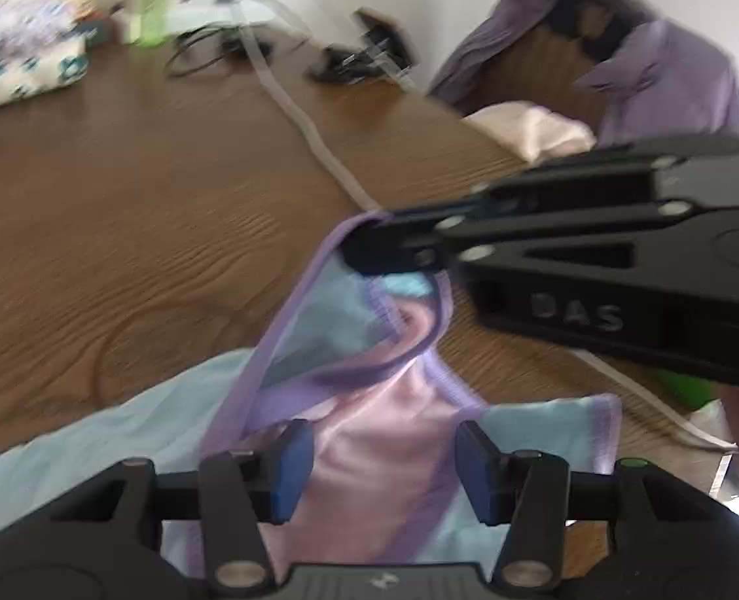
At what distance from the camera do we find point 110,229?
239 millimetres

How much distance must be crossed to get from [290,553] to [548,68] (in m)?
0.822

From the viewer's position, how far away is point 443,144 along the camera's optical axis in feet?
1.264

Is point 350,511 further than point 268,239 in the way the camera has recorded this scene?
No

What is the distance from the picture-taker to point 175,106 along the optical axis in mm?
357

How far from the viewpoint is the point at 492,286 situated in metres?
0.102

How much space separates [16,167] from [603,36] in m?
0.821

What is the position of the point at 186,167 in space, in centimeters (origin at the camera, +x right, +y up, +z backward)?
(-11.9, 8.6, -29.3)

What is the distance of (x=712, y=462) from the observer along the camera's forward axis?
0.660ft

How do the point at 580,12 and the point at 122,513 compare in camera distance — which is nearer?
the point at 122,513

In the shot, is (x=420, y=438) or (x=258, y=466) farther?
(x=420, y=438)

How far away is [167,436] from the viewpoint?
15.8 centimetres

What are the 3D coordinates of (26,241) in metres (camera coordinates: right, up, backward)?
(-0.191, 0.034, -0.221)

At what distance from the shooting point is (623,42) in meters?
0.627

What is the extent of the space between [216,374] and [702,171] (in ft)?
0.588

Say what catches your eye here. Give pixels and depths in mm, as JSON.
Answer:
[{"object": "brown table", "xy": [59, 249], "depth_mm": 222}]

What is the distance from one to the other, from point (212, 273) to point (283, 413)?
9.4cm

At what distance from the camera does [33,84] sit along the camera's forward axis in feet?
1.089
